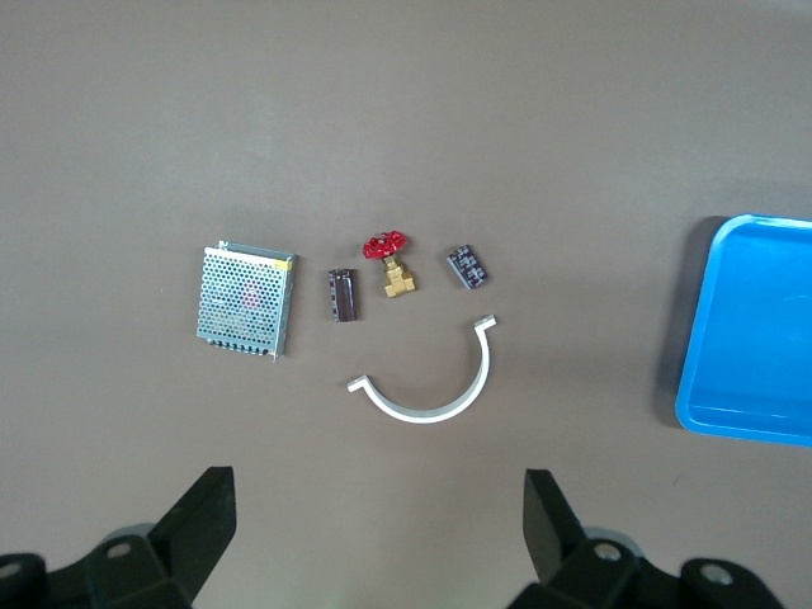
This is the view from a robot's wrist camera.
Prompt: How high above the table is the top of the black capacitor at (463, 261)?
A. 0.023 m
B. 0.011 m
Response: A.

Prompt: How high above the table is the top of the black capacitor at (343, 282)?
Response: 0.023 m

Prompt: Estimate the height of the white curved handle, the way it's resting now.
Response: 0.022 m

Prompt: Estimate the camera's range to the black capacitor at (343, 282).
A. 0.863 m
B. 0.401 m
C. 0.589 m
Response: C.

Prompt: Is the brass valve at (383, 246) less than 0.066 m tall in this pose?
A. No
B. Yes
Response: B.

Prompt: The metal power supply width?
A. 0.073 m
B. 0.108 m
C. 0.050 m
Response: B.

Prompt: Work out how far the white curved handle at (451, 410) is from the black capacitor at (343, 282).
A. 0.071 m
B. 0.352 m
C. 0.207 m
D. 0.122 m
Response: C.

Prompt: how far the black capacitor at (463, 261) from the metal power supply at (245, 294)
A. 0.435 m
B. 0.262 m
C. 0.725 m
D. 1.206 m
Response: B.

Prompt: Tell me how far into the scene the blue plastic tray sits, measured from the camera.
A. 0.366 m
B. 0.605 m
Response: B.

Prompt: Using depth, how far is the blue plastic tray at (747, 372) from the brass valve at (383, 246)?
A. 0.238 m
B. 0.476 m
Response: B.

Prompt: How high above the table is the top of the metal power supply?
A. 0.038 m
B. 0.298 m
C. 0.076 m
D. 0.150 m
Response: A.

